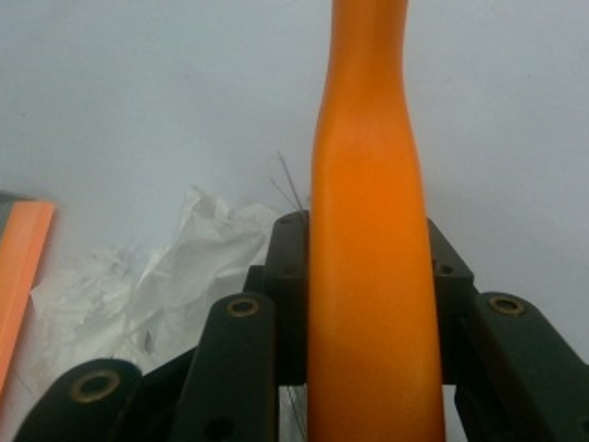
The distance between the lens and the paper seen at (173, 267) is 6.6 in.
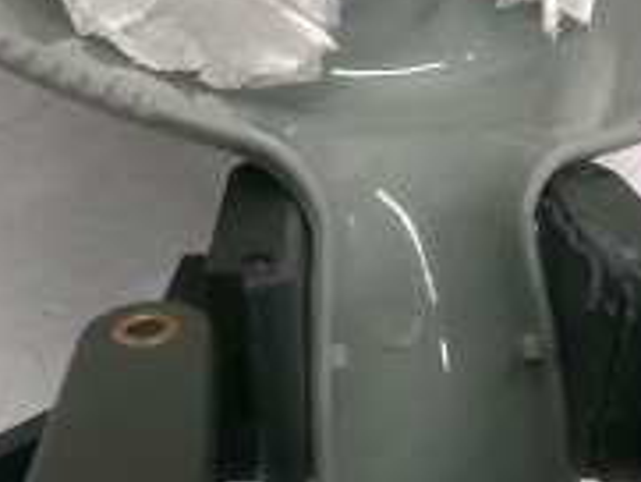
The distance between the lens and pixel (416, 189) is 4.0 in.
